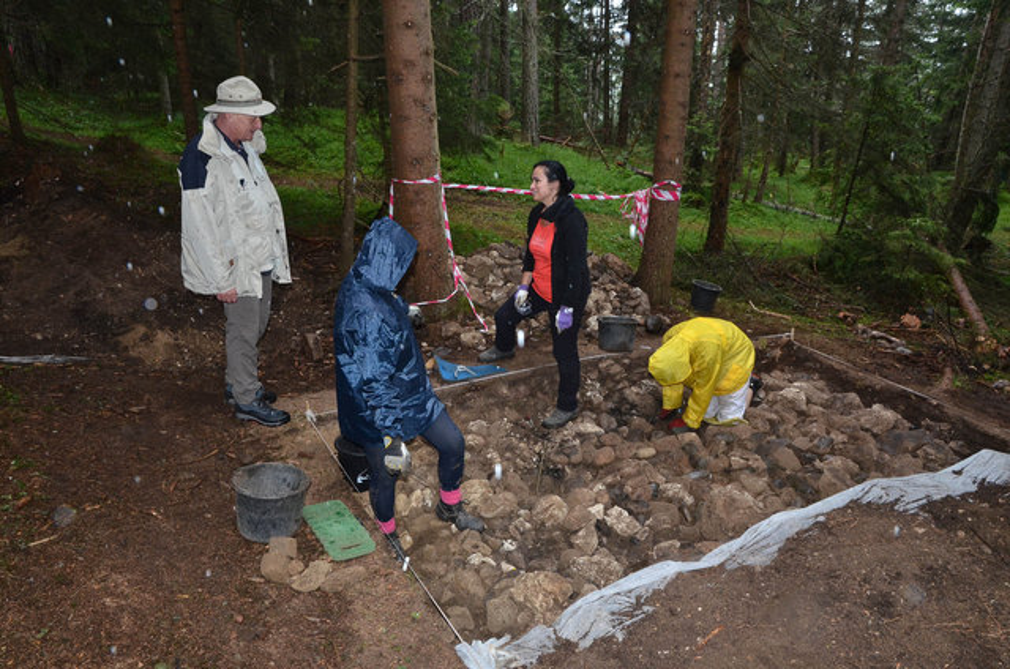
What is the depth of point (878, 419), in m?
4.982
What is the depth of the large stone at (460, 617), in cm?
303.5
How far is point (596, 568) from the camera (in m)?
3.381
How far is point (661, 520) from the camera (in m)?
3.846
